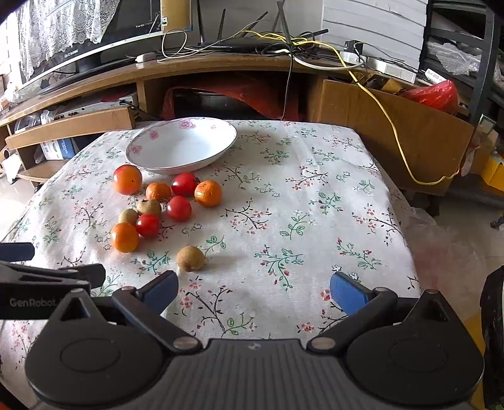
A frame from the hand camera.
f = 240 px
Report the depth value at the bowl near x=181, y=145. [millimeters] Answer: Approx. 384 millimeters
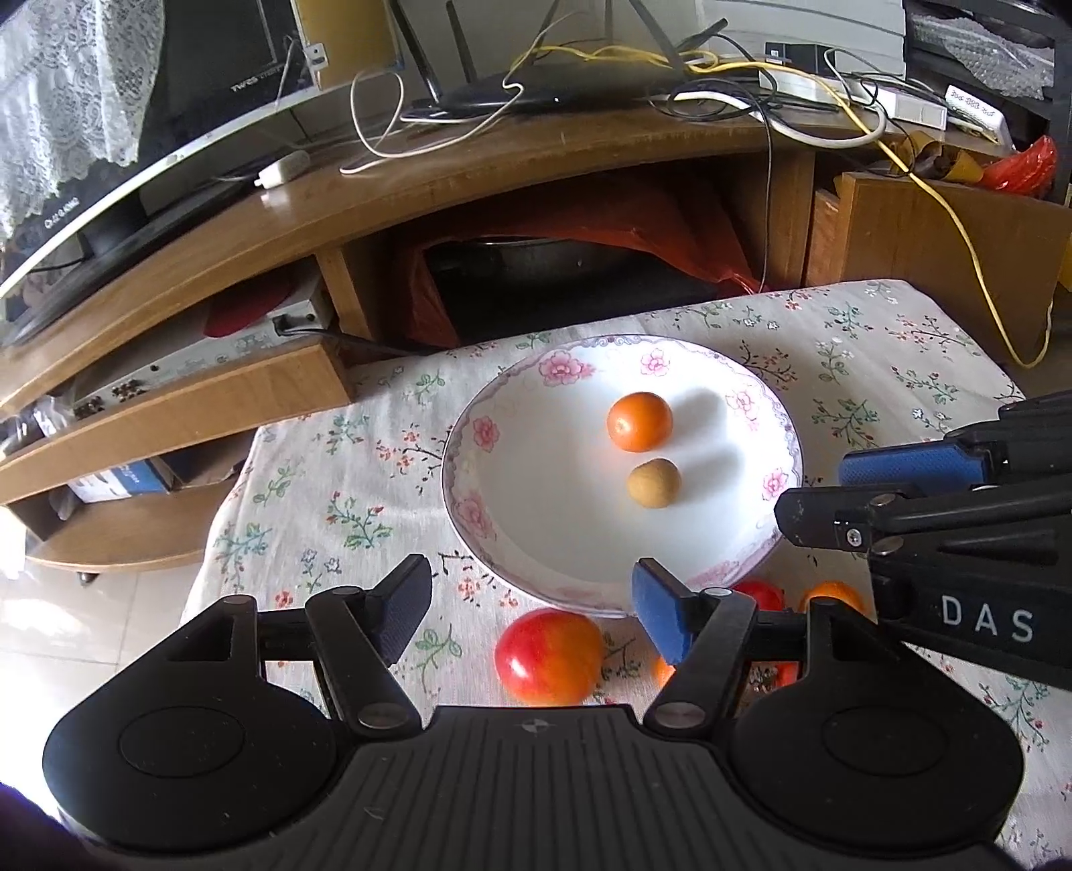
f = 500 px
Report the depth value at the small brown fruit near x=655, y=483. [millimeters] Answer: Approx. 239 millimeters
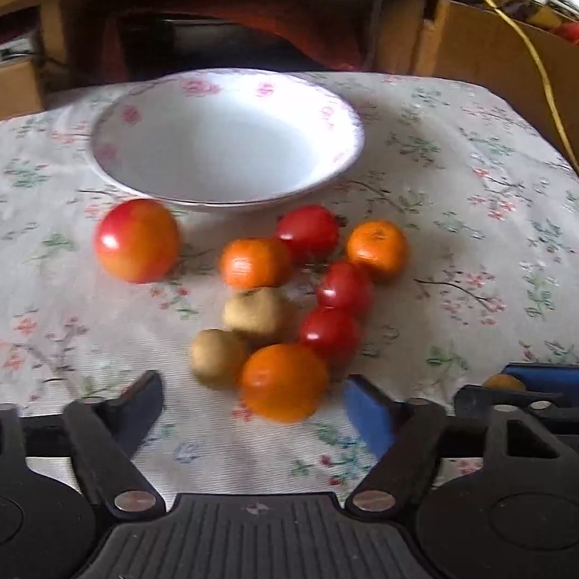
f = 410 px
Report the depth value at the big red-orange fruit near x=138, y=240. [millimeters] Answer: Approx. 182 millimeters
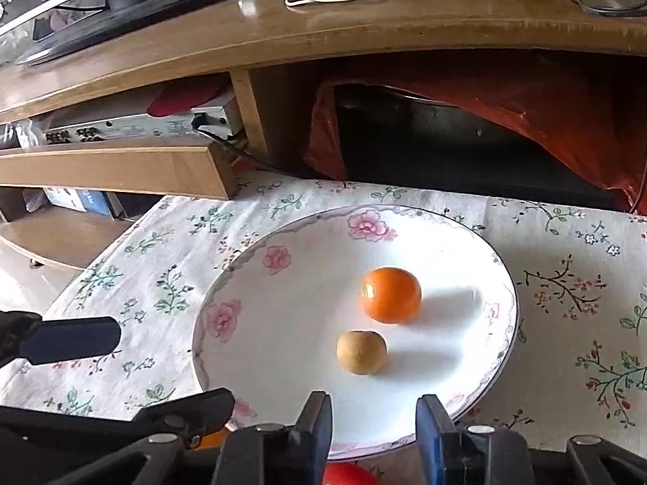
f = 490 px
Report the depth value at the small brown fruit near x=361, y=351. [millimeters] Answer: Approx. 258 millimeters
